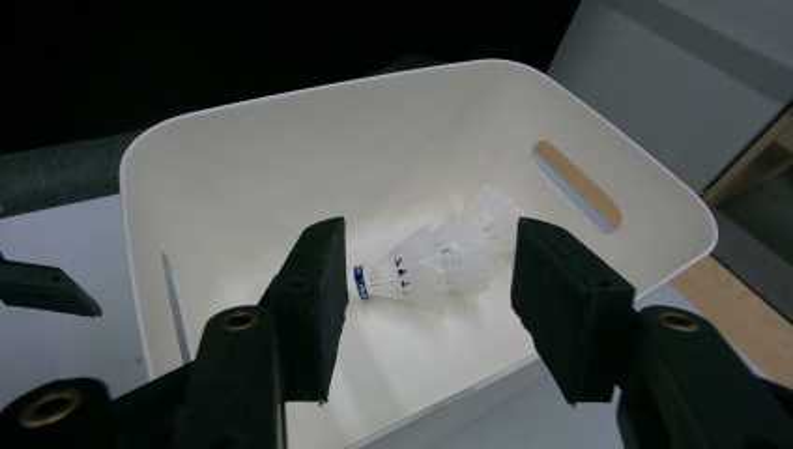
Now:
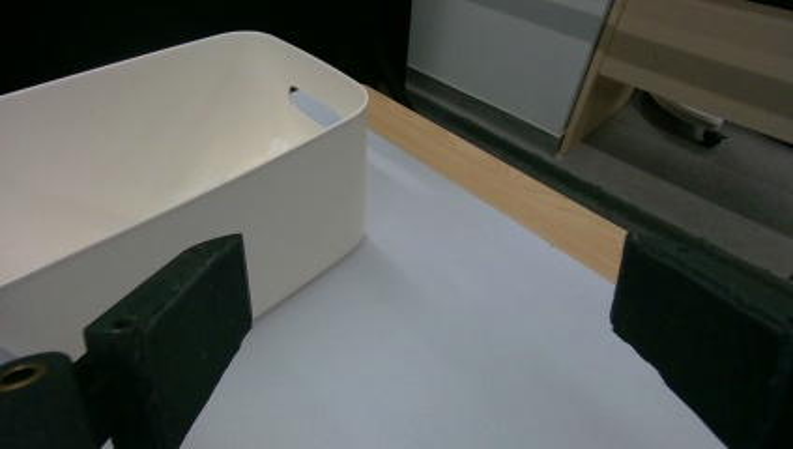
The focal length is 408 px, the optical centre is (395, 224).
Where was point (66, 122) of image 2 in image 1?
[296, 138]
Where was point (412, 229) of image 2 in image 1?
hidden
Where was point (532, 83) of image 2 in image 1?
[683, 131]
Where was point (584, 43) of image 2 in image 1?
[771, 104]
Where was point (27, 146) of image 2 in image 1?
[250, 160]
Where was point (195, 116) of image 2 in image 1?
[416, 147]
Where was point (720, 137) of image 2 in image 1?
out of view
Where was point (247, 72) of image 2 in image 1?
[491, 108]
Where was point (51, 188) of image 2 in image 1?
[254, 206]
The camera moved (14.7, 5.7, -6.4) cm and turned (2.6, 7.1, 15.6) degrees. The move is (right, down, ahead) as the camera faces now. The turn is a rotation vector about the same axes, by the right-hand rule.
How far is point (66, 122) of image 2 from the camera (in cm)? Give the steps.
Same point in image 1: (296, 138)
Lens distortion: small
With the camera's turn undone = (296, 138) rotated by (-2.6, -7.1, -15.6) degrees = (224, 191)
Shift in x = 224 - 66 = 158 px
Pixels from centre = 224 - 395 = -171 px
Depth = (focal length * move right - pixels from centre * move ahead) / shift = (408 * 14.7 - (-171) * (-6.4)) / 158 = (5997.6 - 1094.4) / 158 = 4903.2 / 158 = 31.0 cm
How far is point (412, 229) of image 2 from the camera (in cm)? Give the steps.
Same point in image 1: hidden, so can't triangulate
Depth ~ 39.8 cm
